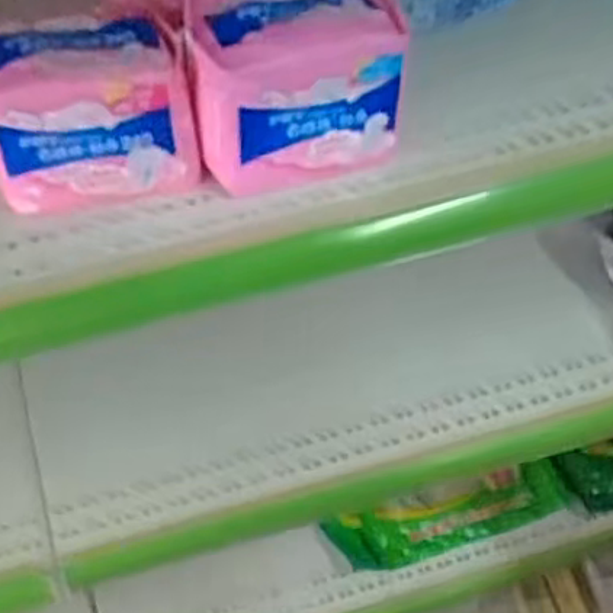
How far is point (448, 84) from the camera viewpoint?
0.733 meters

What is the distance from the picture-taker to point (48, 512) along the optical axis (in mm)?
764

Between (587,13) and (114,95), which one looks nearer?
(114,95)

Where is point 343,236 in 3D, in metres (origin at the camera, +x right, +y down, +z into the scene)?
(0.022, -0.043, 0.563)

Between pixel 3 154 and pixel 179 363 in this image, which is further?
pixel 179 363

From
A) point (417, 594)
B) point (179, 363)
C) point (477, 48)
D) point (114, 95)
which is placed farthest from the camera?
point (417, 594)

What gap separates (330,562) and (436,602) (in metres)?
0.134

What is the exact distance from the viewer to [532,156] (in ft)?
1.951

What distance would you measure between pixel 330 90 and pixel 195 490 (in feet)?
1.315

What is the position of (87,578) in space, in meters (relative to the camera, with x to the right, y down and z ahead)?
(-0.186, 0.232, 0.748)

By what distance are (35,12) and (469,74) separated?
37.5 centimetres

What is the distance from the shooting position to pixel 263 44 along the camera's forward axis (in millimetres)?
517

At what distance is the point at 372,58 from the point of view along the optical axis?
0.528m

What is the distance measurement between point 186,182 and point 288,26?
110 mm

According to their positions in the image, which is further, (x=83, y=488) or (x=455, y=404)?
(x=455, y=404)

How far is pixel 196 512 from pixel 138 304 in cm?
30.6

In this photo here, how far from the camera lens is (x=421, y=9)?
0.670 metres

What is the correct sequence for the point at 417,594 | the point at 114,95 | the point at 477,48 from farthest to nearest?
the point at 417,594 → the point at 477,48 → the point at 114,95

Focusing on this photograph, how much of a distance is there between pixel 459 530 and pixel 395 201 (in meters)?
0.644

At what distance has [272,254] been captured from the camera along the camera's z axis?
1.802ft

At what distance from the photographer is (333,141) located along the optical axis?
562mm

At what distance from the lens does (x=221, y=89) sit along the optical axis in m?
0.516

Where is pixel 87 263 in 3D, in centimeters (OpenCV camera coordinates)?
(-13.0, -2.5, 53.3)
